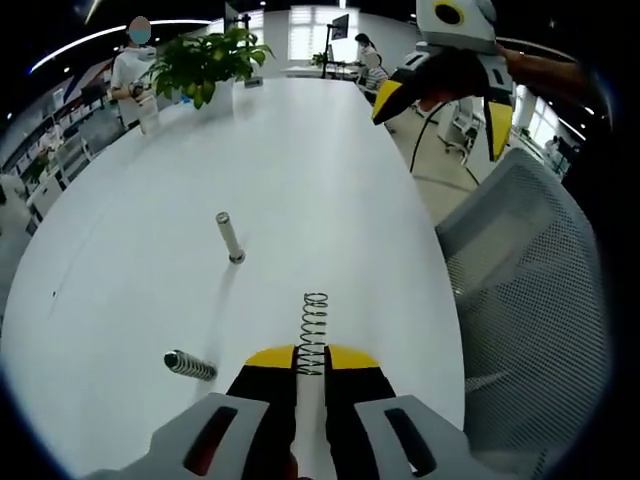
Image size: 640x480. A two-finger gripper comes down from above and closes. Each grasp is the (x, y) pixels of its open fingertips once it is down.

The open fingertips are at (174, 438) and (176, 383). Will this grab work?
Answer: No

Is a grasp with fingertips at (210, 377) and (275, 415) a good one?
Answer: No

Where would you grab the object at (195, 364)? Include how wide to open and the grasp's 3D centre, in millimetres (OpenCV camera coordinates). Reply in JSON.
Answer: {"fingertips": [[180, 398], [210, 336]], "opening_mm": 56, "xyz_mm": [-83, 82, 113]}

